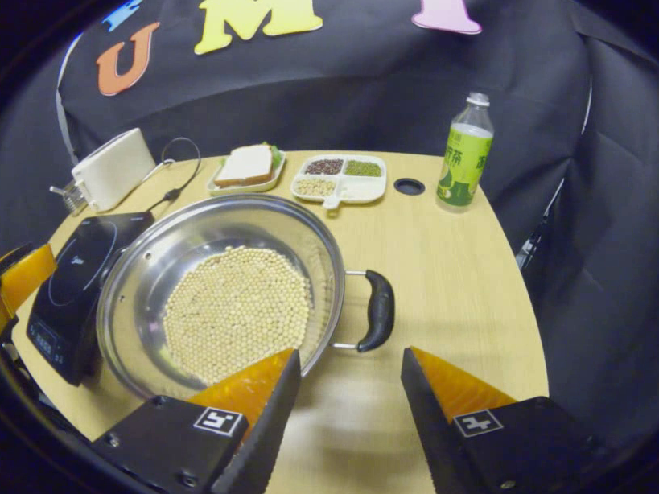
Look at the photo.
When the point at (470, 387) and the point at (516, 149) are compared by camera distance, the farther is the point at (516, 149).
The real-world distance between the point at (470, 387) and the point at (435, 346) is approximately 15 cm.
The camera sees the point at (437, 347) at a depth of 22 cm.
The distance from the point at (546, 388) to the point at (166, 237) is 50 cm.
The camera depth at the point at (546, 388) is 16 cm.
In the depth comparison of the point at (286, 190) and the point at (166, 237), the closer one is the point at (166, 237).
The point at (435, 346) has a depth from the camera of 22 cm.
